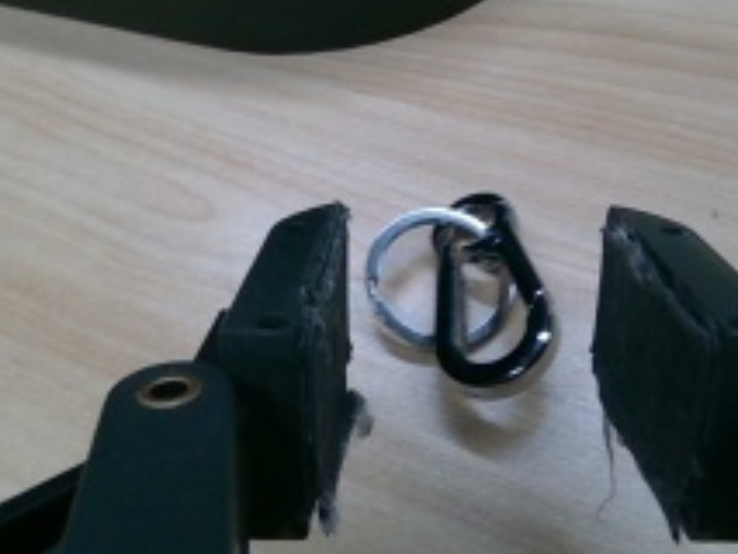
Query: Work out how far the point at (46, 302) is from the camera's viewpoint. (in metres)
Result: ~0.17 metres
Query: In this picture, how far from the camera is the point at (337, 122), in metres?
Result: ~0.19 metres
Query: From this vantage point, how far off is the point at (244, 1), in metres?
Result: ~0.19 metres
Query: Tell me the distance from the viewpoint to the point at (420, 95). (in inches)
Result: ~7 inches
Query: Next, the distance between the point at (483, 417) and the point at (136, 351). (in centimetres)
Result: ~7 centimetres
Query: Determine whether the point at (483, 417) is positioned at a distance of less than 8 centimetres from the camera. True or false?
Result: false
